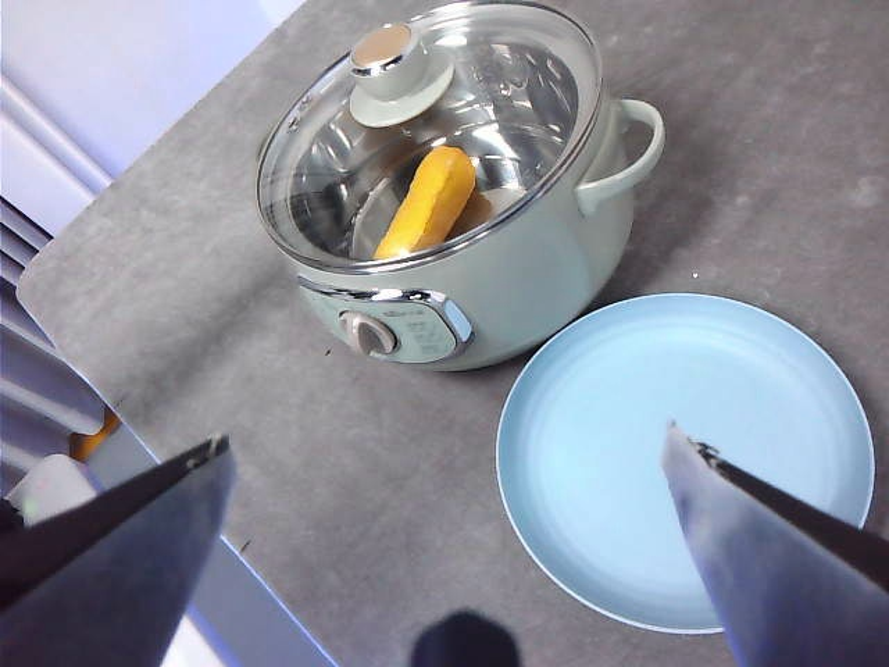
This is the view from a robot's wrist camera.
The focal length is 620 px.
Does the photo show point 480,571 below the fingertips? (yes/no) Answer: Yes.
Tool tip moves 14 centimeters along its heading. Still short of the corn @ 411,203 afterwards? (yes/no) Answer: Yes.
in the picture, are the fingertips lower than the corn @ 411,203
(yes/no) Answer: Yes.
